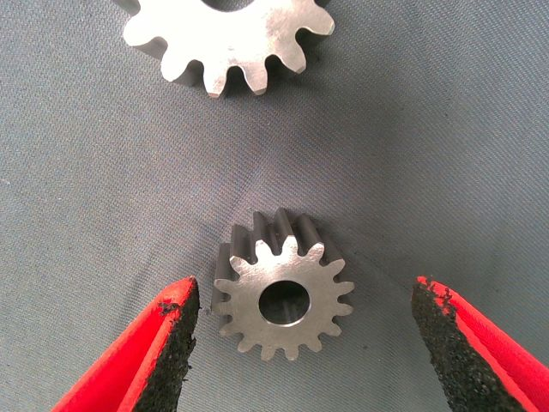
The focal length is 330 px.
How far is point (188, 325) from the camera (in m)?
0.08
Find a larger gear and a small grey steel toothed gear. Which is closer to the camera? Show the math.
Larger gear: pixel (224, 40), depth ≈ 7.0 cm
Small grey steel toothed gear: pixel (292, 263), depth ≈ 9.2 cm
Depths: 7.0 < 9.2
Answer: larger gear
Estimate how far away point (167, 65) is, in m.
0.07
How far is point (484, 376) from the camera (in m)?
0.06
